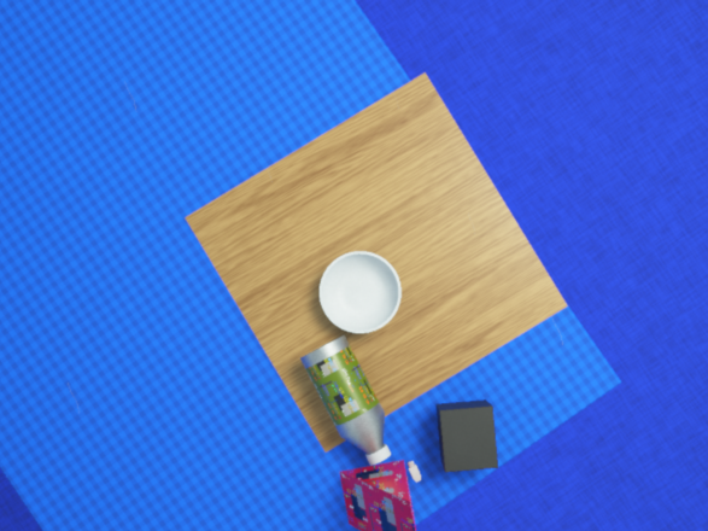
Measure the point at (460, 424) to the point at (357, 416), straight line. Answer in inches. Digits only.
5.0
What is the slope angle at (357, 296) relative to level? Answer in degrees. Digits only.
0
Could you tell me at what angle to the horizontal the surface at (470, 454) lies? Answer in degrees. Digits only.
0
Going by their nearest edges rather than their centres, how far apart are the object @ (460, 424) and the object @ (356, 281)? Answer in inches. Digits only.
5.0
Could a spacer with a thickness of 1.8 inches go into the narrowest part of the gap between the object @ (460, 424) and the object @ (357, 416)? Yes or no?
yes
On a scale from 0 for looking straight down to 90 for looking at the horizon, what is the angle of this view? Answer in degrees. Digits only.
4
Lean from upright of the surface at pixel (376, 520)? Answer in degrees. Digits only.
24
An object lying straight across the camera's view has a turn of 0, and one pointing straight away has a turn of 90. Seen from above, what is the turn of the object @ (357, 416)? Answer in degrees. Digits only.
62
